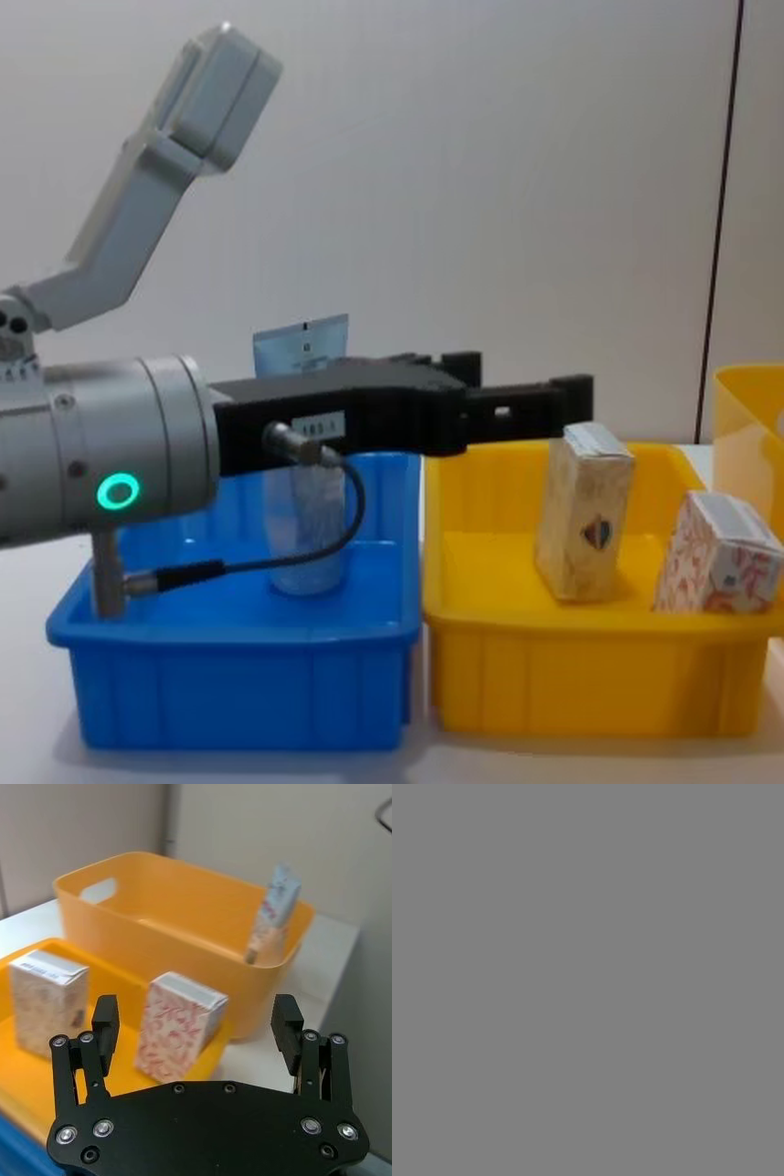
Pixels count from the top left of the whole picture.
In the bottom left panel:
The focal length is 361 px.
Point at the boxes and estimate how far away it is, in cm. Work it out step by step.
Location: (177, 1035)
Edge pixels: (142, 1016), (206, 1044)
Size in pixels = √((206 - 142)² + (1044 - 1016)²) = 70 px
Real size ≈ 6.1 cm
Depth = focal length × real size / size in pixels = 361 × 6.1 / 70 = 31.5 cm
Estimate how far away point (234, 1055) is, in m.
0.393
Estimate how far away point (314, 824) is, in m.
0.590
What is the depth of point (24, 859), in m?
0.538
